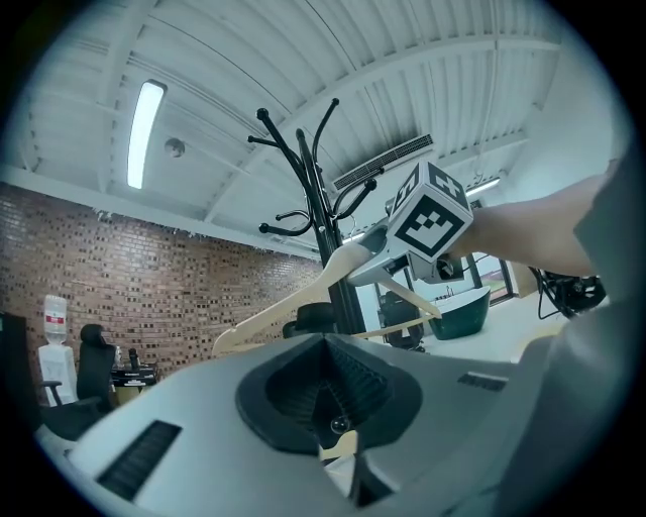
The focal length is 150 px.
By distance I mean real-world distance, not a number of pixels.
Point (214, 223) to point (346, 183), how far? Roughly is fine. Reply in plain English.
About 2.8 meters, straight-line.
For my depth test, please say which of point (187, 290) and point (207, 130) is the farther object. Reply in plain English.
Probably point (187, 290).
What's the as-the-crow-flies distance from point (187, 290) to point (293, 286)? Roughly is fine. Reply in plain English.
I'd say 2.5 meters.
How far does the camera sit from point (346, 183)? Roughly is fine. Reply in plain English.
The camera is 2.3 meters from point (346, 183).
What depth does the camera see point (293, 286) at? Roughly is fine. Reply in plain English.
The depth is 3.9 meters.
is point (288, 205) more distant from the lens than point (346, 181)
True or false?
True
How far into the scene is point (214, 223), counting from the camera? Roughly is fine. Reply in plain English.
Estimated at 2.9 meters.
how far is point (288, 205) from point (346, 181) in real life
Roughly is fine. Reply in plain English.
About 1.4 meters.
